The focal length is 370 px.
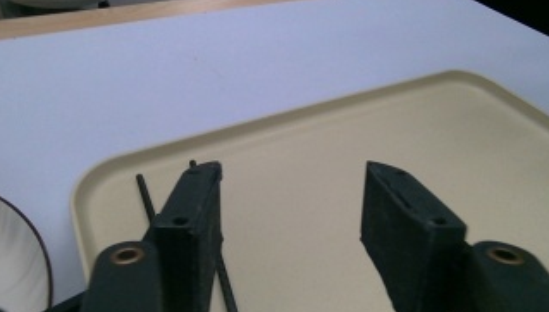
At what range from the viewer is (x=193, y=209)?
0.077 m

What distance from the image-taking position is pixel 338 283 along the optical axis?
7.98 inches

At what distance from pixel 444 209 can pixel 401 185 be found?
13mm

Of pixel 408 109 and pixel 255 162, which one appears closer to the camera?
pixel 255 162

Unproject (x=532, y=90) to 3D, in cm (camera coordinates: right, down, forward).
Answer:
(25.7, -6.5, 38.7)

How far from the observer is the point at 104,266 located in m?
0.064

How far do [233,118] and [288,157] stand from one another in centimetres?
6.0

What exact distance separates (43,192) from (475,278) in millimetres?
237

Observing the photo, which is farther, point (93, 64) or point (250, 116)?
point (93, 64)

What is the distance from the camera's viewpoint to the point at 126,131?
271 millimetres

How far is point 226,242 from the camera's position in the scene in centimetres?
21.2

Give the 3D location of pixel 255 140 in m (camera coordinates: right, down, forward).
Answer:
(-0.015, -0.011, 0.279)

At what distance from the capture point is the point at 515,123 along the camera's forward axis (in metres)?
0.337

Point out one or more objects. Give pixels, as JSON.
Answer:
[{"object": "sticks", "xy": [222, 281]}]

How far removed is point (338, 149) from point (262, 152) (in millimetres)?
58

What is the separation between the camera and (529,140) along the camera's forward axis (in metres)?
0.321

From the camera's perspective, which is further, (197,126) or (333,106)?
(333,106)

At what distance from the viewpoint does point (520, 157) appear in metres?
0.302
